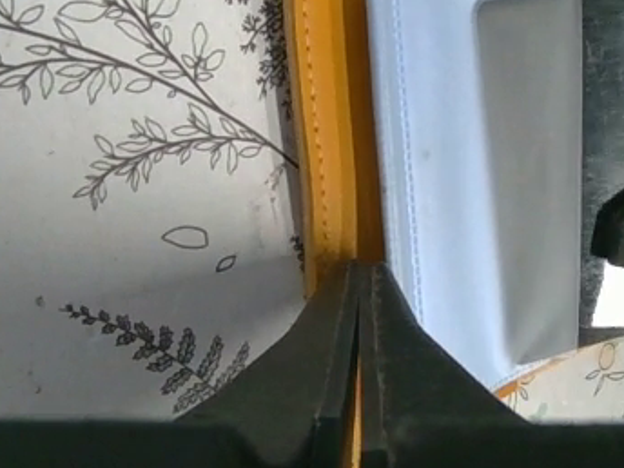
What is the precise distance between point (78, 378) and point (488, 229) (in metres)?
0.086

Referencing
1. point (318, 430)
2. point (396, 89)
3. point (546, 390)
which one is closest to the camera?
point (318, 430)

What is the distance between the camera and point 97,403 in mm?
128

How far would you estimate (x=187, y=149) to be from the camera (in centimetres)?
13.2

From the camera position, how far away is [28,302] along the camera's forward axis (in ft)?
0.390

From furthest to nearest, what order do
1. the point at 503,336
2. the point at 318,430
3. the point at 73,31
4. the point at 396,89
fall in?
1. the point at 503,336
2. the point at 396,89
3. the point at 73,31
4. the point at 318,430

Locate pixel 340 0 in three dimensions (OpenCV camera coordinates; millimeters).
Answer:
(5, -43, 142)

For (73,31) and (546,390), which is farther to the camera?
(546,390)

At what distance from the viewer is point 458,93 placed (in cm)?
15.3

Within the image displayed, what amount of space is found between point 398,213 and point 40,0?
0.237 feet

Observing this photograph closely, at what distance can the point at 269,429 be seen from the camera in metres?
0.075

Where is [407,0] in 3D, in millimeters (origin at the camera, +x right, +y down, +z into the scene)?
(18, -43, 142)

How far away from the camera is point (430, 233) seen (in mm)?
154

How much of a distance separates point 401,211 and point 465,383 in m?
0.065

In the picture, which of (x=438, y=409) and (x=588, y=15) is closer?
(x=438, y=409)

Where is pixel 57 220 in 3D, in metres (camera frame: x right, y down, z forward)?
(-0.038, -0.002, 0.120)

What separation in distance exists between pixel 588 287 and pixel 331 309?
9.3 cm

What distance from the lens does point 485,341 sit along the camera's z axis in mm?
168

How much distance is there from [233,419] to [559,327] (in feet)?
0.401

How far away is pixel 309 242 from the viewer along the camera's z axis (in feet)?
0.484

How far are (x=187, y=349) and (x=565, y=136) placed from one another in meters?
0.097

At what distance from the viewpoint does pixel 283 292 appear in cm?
14.8

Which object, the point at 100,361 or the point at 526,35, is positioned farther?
the point at 526,35
